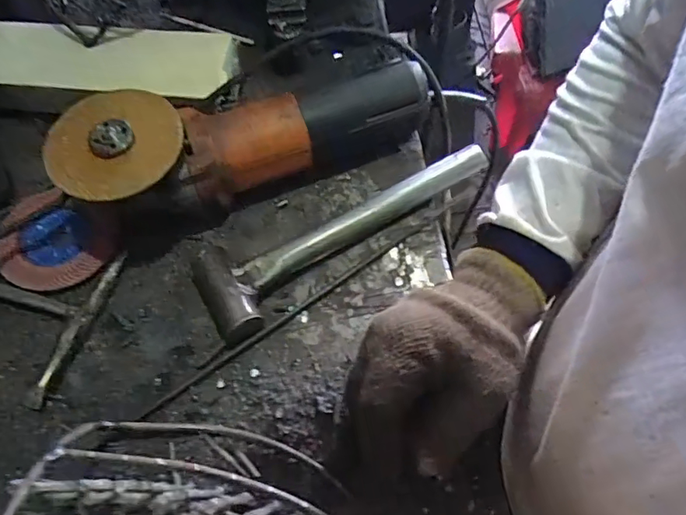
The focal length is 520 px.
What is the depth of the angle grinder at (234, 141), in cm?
41.3
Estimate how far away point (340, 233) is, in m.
0.401
